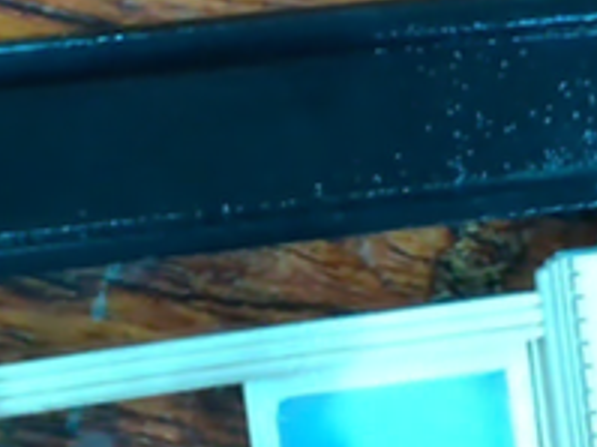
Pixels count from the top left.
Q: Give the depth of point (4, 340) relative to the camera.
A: I'd estimate 28.8cm.
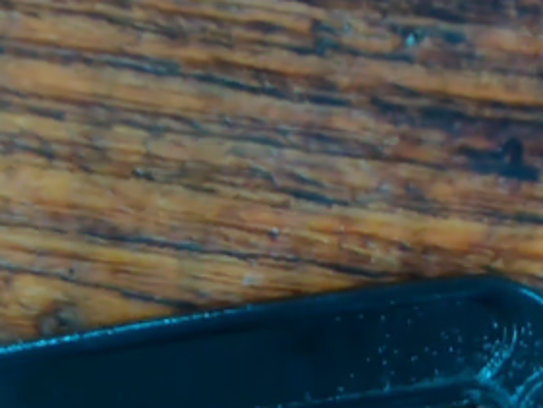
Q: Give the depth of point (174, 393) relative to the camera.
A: I'd estimate 31.7cm.
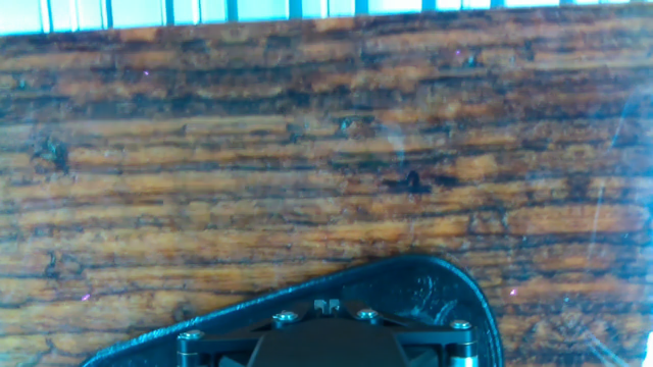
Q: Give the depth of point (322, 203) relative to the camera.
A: I'd estimate 29.8cm.
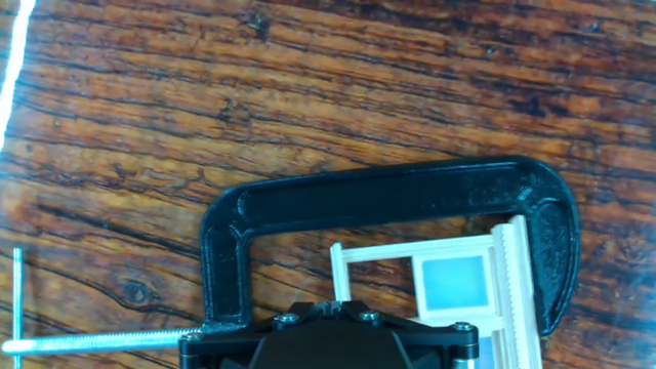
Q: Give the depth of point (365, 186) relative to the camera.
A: I'd estimate 37.2cm.
